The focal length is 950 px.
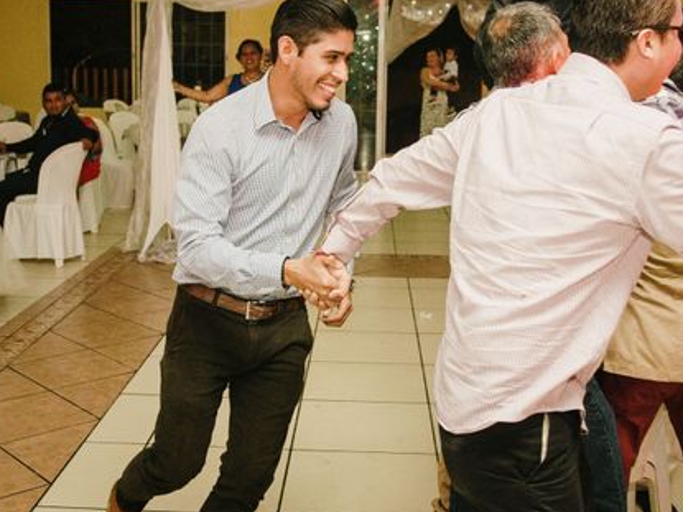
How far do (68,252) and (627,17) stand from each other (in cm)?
547

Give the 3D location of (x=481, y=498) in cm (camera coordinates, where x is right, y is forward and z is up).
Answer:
(24, 162, -41)

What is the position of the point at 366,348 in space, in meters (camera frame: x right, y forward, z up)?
(0.12, 4.71, -0.45)

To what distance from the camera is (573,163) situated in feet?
4.90

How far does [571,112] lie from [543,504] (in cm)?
64

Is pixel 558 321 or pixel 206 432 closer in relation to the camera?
pixel 558 321

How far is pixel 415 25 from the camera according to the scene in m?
11.6

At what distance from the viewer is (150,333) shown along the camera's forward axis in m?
4.95

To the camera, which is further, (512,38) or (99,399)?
(99,399)

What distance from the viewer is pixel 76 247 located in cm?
657

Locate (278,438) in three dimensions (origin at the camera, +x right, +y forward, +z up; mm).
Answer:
(-152, 2332, -444)

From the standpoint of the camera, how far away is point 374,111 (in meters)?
11.7

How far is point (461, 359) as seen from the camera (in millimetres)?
1609

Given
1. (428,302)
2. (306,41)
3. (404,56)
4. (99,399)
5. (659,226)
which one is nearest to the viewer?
(659,226)

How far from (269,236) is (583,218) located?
93 cm

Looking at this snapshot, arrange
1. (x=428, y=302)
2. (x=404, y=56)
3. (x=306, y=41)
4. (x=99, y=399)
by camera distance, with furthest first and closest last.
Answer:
(x=404, y=56) → (x=428, y=302) → (x=99, y=399) → (x=306, y=41)

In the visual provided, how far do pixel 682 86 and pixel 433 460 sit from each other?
160 centimetres

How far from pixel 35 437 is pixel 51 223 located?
3.10 meters

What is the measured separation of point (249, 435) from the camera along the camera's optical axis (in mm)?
2301

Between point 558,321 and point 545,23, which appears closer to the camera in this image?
point 558,321

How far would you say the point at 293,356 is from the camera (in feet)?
7.56

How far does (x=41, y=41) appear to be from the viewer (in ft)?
38.6

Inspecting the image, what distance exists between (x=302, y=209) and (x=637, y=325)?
2.76 feet
